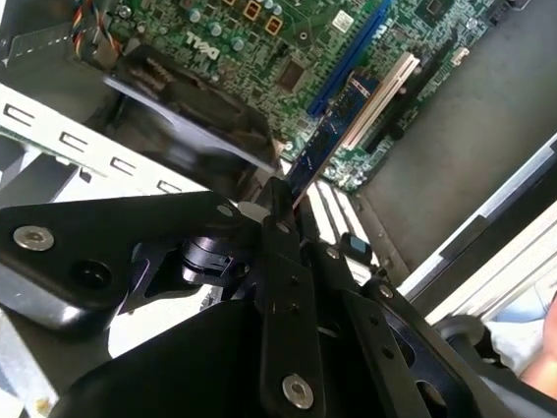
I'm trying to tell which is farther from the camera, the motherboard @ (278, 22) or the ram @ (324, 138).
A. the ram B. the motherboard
B.
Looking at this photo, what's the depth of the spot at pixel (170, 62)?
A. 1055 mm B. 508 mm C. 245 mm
C.
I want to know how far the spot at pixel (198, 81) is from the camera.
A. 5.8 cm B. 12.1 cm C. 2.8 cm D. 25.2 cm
D.
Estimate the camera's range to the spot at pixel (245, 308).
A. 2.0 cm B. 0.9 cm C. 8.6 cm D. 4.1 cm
C.
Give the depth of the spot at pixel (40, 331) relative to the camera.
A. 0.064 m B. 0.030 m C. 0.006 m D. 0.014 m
A.
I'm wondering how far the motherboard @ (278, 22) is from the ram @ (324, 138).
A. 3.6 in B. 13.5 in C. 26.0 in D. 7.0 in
D.
